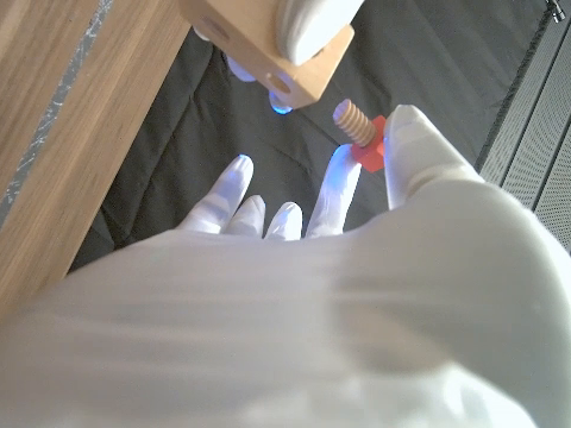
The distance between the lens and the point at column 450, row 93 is 0.719 metres.
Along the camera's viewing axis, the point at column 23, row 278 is 0.328 metres out.
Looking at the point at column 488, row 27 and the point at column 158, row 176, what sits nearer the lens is the point at column 158, row 176.
